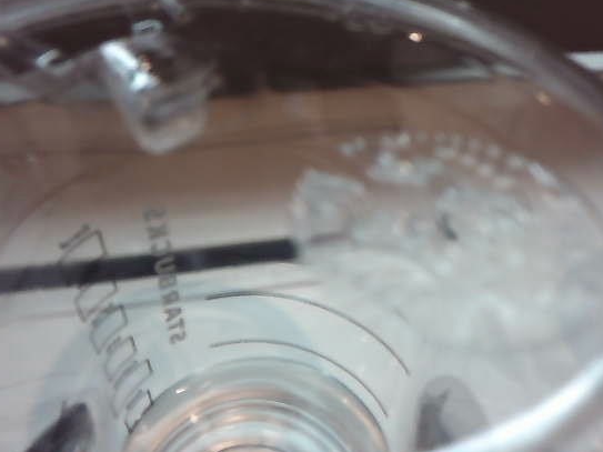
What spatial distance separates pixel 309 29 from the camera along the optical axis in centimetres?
33.1

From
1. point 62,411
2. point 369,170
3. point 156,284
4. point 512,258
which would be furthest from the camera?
point 369,170

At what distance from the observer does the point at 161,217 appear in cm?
25.1

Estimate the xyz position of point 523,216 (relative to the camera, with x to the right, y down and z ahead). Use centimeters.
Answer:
(11.9, -0.5, 27.1)

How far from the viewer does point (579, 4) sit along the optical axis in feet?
1.06

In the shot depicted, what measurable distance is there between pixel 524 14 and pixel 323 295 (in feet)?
0.76

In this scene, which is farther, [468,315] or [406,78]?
[406,78]

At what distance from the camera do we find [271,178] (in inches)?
10.88

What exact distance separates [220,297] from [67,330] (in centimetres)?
6.2

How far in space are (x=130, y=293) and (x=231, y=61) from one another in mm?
177

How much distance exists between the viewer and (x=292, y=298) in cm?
22.4

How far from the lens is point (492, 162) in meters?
0.30

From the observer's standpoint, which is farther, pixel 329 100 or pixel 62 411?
pixel 329 100

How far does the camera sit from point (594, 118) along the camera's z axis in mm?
341

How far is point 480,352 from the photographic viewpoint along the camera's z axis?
8.37 inches

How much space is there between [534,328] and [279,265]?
11.6cm

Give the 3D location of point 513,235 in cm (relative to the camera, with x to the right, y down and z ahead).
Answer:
(10.9, 0.5, 26.0)

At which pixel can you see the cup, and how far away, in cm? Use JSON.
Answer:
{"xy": [272, 287], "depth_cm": 22.7}
